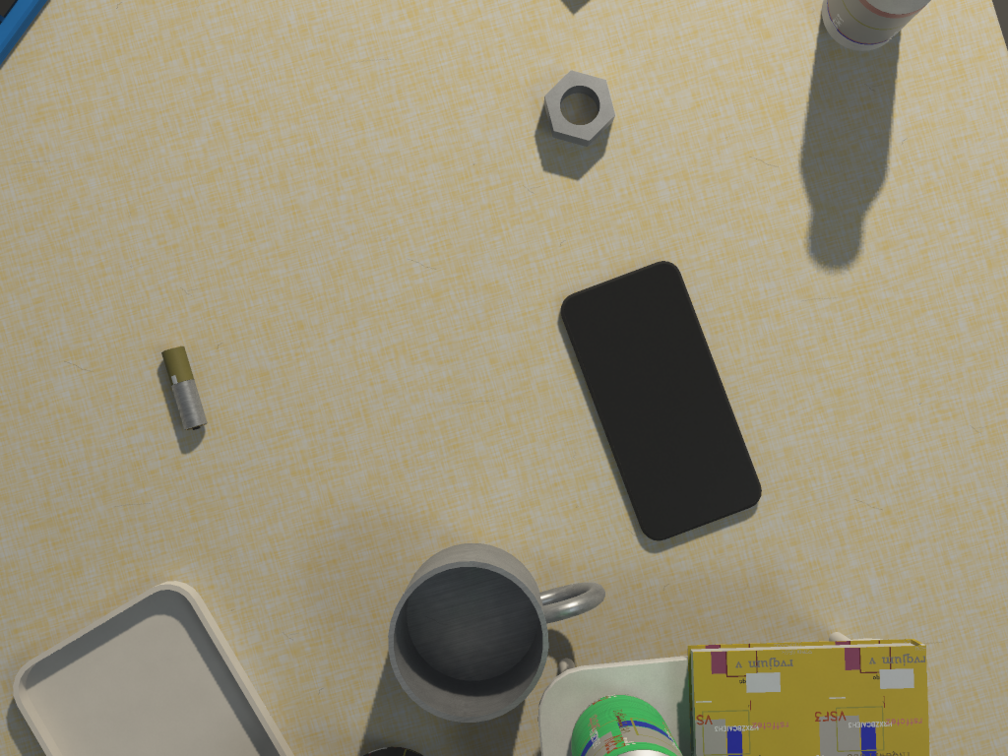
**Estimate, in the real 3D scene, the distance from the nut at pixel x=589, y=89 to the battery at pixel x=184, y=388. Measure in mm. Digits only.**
306

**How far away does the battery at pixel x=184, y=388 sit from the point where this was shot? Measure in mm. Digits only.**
860

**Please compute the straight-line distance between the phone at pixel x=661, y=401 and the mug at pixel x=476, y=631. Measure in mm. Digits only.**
180

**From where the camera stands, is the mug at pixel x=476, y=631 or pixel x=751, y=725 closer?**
pixel x=751, y=725

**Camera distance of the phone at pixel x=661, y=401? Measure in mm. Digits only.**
865

